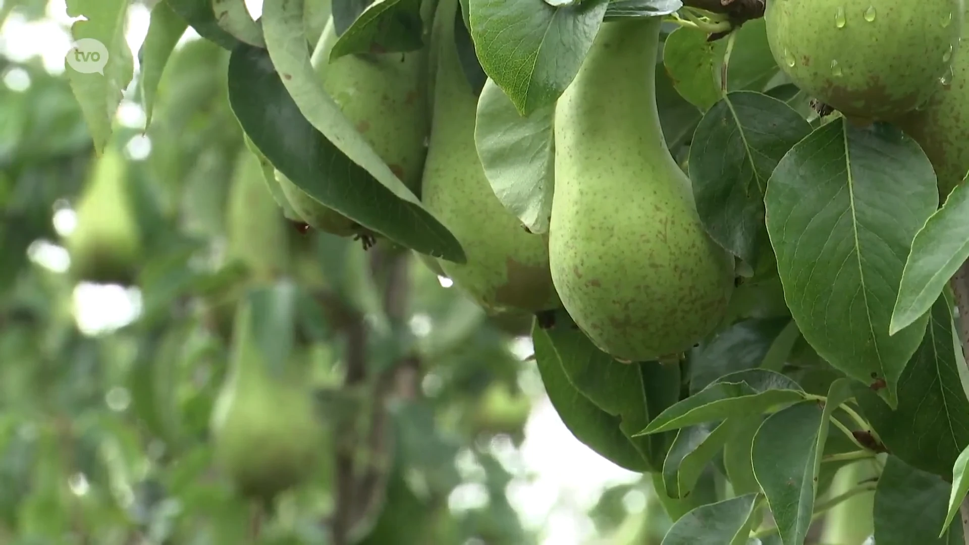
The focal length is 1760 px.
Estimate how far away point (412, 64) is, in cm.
72.3
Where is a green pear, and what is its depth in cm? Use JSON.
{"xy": [630, 211], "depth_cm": 60.4}
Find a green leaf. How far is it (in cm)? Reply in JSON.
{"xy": [850, 243], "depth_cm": 58.1}
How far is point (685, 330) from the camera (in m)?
0.610
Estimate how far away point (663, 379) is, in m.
0.713
